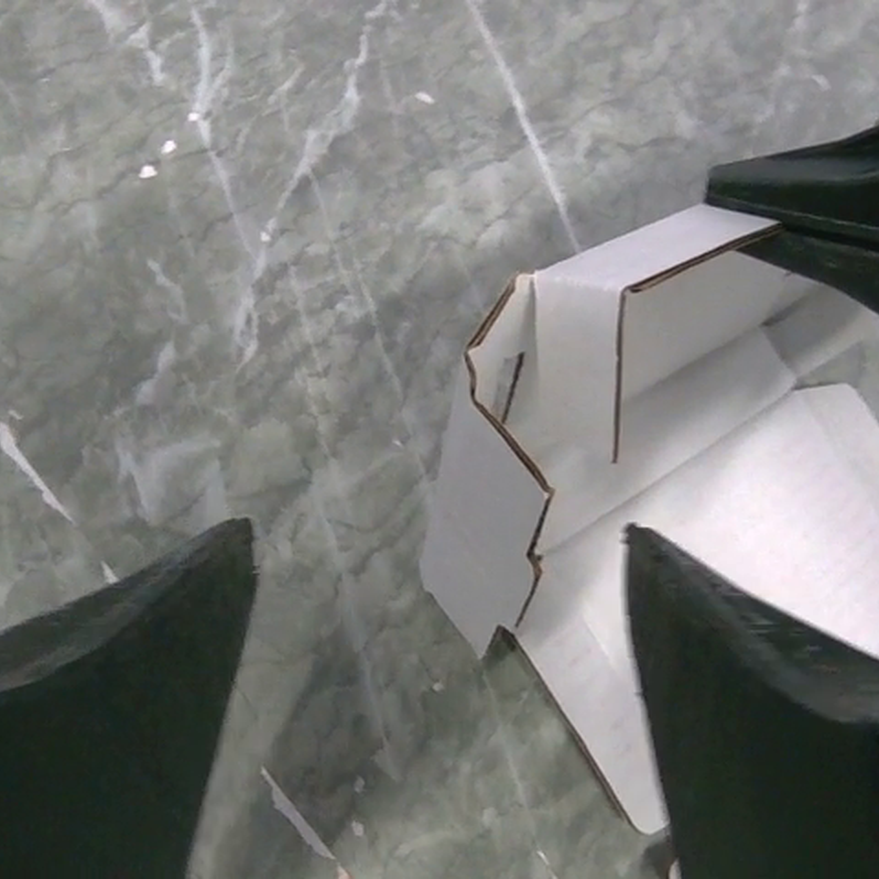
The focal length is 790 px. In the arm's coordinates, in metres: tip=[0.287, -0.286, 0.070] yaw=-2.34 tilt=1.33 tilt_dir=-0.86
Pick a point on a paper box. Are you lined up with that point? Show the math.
Paper box: at (824, 508)
Where the gripper would land if lowered vertically: (371, 601)
Error right in the picture ≈ 0.146 m
Error up in the picture ≈ 0.043 m
Picture right, in the arm's axes = (cos(yaw), sin(yaw)) = (cos(-2.34), sin(-2.34)) = (-0.696, -0.718)
Picture up, in the arm's axes = (-sin(yaw), cos(yaw)) = (0.718, -0.696)
Move = error right × picture right + error up × picture up = 0.146 × (-0.696, -0.718) + 0.043 × (0.718, -0.696) = (-0.071, -0.135) m
Goal = tip + move = (0.287, -0.286) + (-0.071, -0.135) = (0.216, -0.421) m
Distance to move = √((-0.071)² + (-0.135)²) = 0.153 m
Lined up (within 0.02 m)? 0.153 ≥ 0.02, so no
